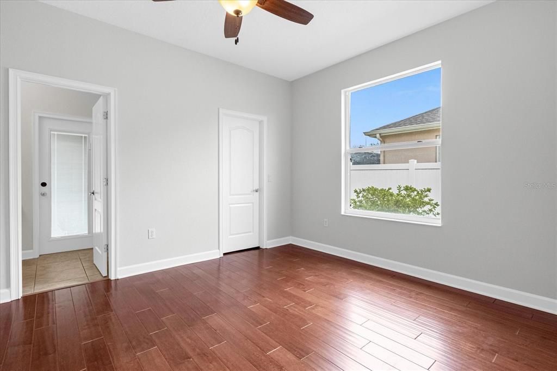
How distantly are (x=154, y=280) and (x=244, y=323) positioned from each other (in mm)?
1506

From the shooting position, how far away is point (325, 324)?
2.30 m

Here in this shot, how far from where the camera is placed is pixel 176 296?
2.85 metres

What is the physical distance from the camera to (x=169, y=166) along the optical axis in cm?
371

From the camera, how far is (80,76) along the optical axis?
3064 millimetres

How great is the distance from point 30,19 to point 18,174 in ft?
4.98

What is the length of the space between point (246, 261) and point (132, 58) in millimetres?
2960

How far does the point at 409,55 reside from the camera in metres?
3.46

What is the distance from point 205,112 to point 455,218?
3405mm

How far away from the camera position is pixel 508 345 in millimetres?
2016

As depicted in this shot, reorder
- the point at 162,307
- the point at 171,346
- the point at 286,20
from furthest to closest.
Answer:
the point at 286,20, the point at 162,307, the point at 171,346

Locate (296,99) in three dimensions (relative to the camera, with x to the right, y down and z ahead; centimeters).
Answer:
(31, -154, 507)

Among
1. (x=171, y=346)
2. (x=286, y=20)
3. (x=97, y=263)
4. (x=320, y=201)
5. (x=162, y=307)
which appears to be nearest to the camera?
(x=171, y=346)

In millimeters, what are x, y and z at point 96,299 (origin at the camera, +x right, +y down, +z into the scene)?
(-1764, 1105, 2760)

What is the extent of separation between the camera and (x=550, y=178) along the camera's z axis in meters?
2.50

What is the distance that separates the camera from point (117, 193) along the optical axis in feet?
10.9

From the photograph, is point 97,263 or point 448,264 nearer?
point 448,264

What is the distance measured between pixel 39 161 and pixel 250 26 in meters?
3.72

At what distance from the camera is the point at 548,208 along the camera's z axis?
8.27 ft

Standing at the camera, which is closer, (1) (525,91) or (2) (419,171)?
(1) (525,91)

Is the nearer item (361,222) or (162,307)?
(162,307)

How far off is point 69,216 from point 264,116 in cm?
356

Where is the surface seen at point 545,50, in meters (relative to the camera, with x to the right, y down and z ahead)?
(2.36, -1.20, 2.52)
